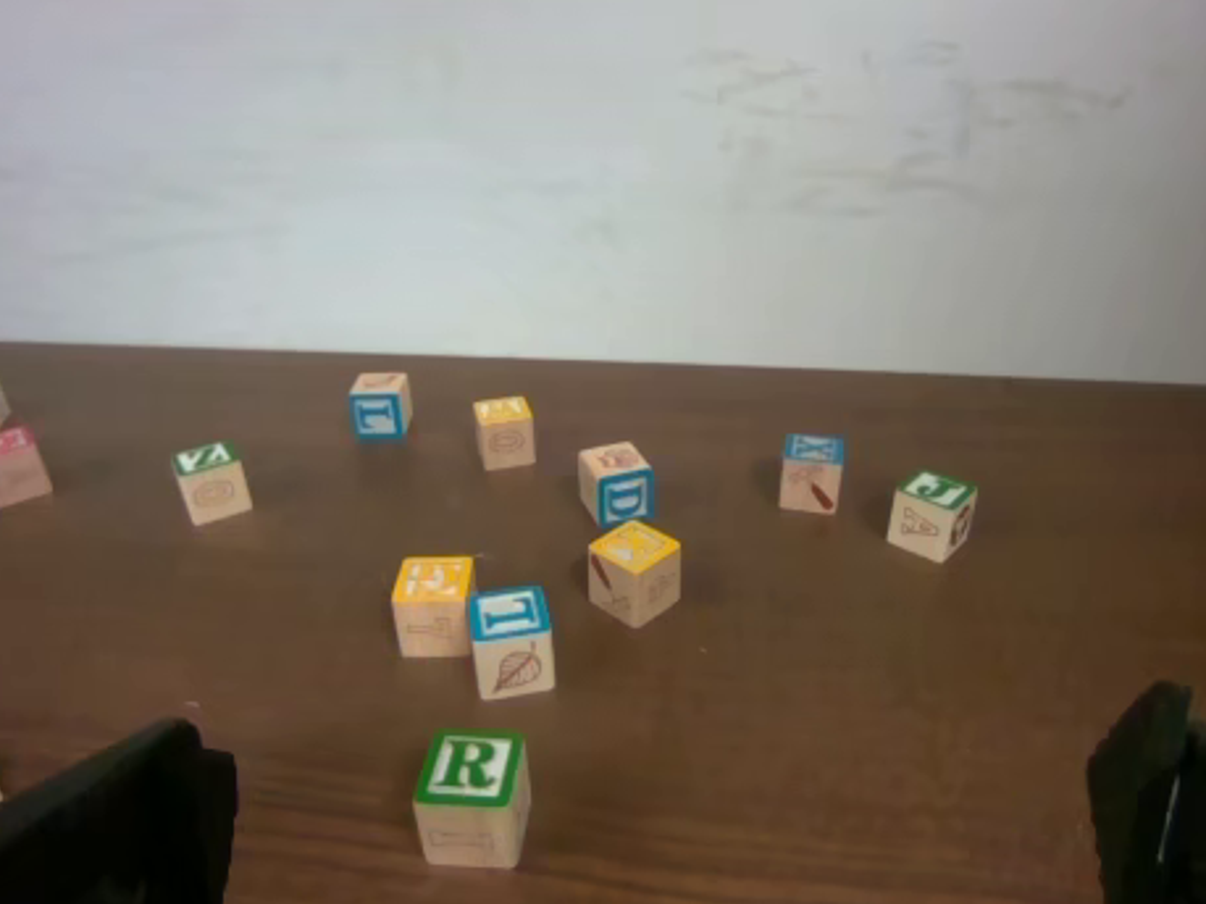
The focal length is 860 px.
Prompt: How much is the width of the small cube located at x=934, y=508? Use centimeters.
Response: 3.5 cm

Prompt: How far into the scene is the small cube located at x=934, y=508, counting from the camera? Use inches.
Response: 16.0 in

